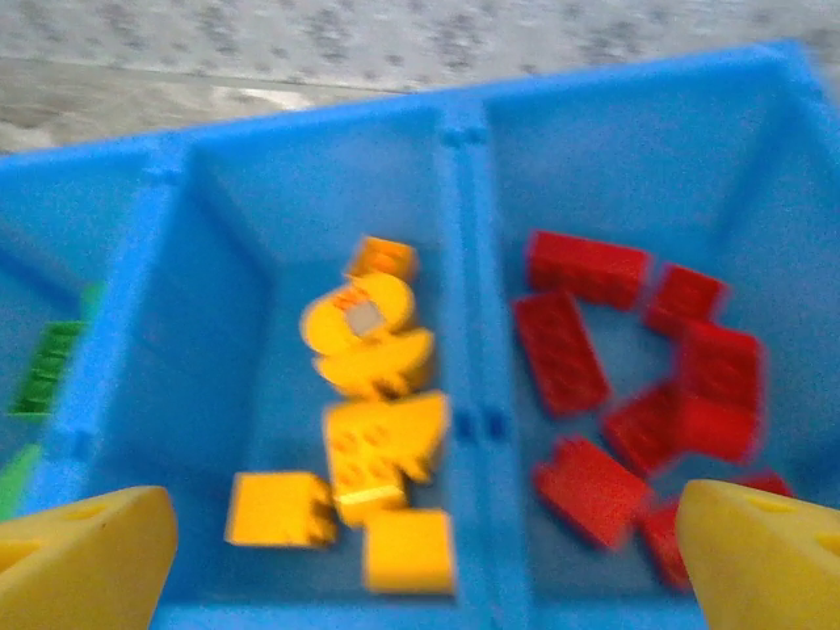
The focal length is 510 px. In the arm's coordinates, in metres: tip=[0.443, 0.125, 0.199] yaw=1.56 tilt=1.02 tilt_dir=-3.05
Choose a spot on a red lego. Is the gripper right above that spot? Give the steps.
Red lego: pixel (601, 272)
Where the gripper would land: (467, 563)
Offset right in the picture ~ 0.075 m
Offset up in the picture ~ 0.149 m
Picture right, in the arm's axes = (cos(yaw), sin(yaw)) = (cos(1.56), sin(1.56)) = (0.011, 1.000)
Picture up, in the arm's axes = (-sin(yaw), cos(yaw)) = (-1.000, 0.011)
Move = offset right * picture right + offset up * picture up = 0.075 * (0.011, 1.000) + 0.149 * (-1.000, 0.011) = (-0.148, 0.077) m
Goal = tip + move = (0.443, 0.125) + (-0.148, 0.077) = (0.295, 0.202) m
Length of the move = sqrt((-0.148)**2 + 0.077**2) = 0.167 m
Lined up (within 0.02 m)? 0.167 >= 0.02, so no
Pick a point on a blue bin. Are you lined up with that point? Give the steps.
Blue bin: pixel (698, 160)
Where the gripper would land: (467, 563)
Offset right in the picture ~ 0.136 m
Offset up in the picture ~ 0.200 m
Picture right, in the arm's axes = (cos(yaw), sin(yaw)) = (cos(1.56), sin(1.56)) = (0.011, 1.000)
Picture up, in the arm's axes = (-sin(yaw), cos(yaw)) = (-1.000, 0.011)
Move = offset right * picture right + offset up * picture up = 0.136 * (0.011, 1.000) + 0.200 * (-1.000, 0.011) = (-0.199, 0.138) m
Goal = tip + move = (0.443, 0.125) + (-0.199, 0.138) = (0.244, 0.263) m
Length of the move = sqrt((-0.199)**2 + 0.138**2) = 0.242 m
Lined up (within 0.02 m)? 0.242 >= 0.02, so no
